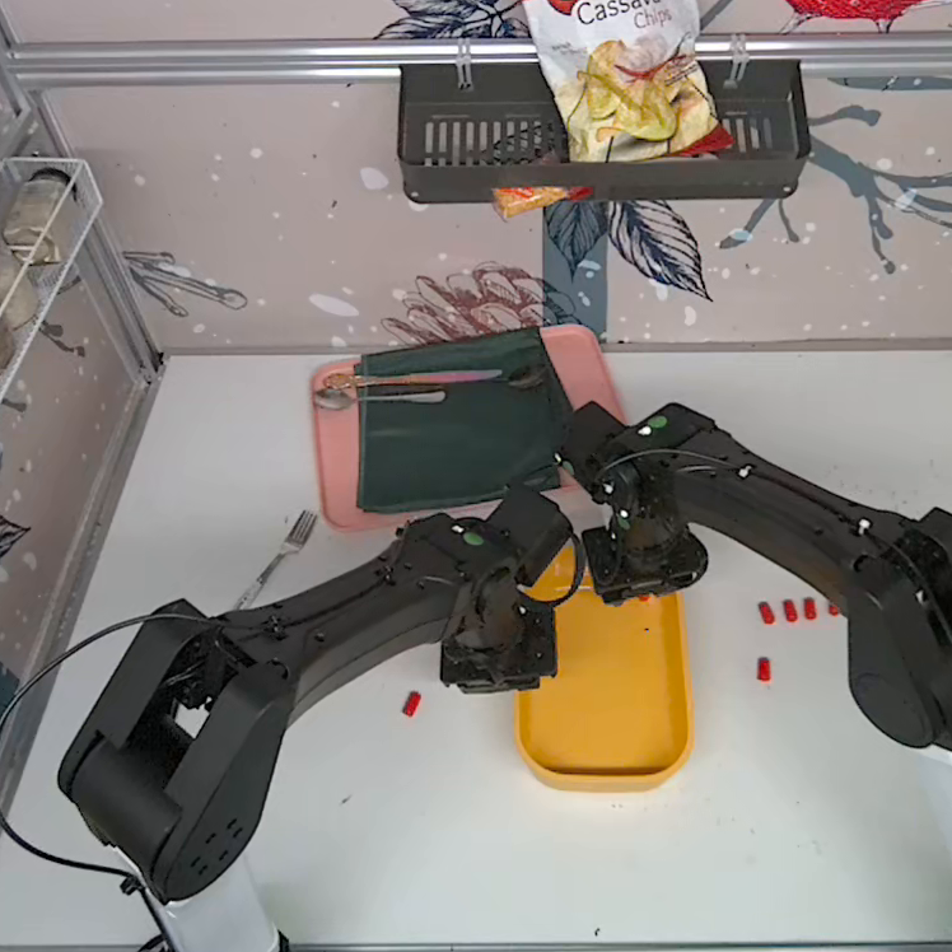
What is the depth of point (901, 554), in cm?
58.9
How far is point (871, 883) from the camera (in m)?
0.81
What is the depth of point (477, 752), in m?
0.89
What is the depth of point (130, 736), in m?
0.48
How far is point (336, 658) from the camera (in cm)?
52.8
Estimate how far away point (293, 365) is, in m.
1.22
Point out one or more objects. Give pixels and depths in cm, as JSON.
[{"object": "long gold colourful spoon", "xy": [339, 376], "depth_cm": 120.7}, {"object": "fork with white handle", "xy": [298, 535], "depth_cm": 105.2}, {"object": "dark green cloth napkin", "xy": [405, 448], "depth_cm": 112.2}, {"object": "small silver spoon", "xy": [330, 396], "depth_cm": 116.6}]
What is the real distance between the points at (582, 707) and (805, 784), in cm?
21.9
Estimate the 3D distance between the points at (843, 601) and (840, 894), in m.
0.41
